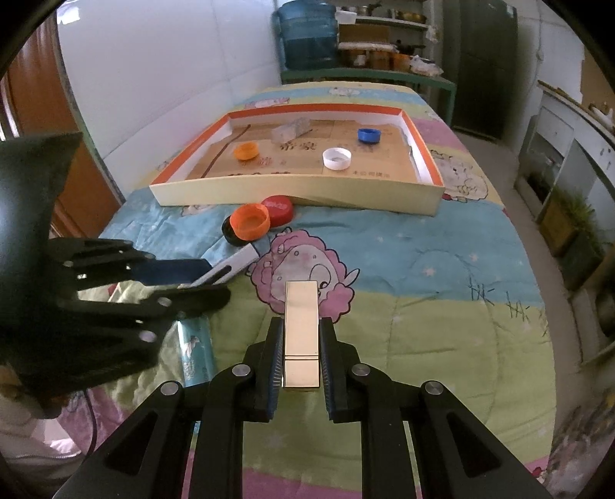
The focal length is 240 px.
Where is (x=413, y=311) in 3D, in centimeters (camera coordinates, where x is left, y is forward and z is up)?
(-7.2, 13.9, -3.1)

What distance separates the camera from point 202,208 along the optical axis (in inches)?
8.97

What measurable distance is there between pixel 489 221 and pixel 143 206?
15.76 inches

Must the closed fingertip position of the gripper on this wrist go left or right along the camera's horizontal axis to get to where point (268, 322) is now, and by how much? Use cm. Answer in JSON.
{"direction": "left", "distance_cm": 2.3}

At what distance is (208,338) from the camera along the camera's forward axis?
13.4cm

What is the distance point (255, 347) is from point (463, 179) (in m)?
0.28

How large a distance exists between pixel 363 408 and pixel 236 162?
0.948ft

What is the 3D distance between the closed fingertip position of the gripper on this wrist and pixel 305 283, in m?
0.03

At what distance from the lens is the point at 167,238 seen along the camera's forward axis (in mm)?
208

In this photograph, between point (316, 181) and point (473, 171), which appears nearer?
point (316, 181)

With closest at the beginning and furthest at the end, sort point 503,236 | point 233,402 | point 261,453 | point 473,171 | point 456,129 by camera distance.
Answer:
1. point 233,402
2. point 261,453
3. point 503,236
4. point 473,171
5. point 456,129

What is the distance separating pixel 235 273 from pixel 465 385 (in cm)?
16.7

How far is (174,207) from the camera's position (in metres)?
0.24

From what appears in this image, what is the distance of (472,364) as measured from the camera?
0.362 feet

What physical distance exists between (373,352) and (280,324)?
5.8 cm

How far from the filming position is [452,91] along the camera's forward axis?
2.260 feet

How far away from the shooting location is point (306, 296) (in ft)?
0.42

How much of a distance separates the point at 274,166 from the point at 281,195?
0.07m

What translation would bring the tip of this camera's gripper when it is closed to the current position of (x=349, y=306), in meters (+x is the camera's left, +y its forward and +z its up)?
(-0.029, 0.018, 0.009)

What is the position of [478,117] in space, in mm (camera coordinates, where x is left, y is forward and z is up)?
(-1534, 1328, 1272)

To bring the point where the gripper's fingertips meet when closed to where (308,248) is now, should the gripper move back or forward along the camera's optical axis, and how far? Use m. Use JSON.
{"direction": "forward", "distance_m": 0.049}

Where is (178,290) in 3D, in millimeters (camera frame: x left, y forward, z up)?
(72, 125, -16)

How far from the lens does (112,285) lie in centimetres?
18.0

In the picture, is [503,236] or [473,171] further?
[473,171]

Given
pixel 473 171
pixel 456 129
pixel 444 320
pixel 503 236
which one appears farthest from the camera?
pixel 456 129

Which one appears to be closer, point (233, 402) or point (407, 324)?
point (233, 402)

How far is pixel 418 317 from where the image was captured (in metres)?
0.14
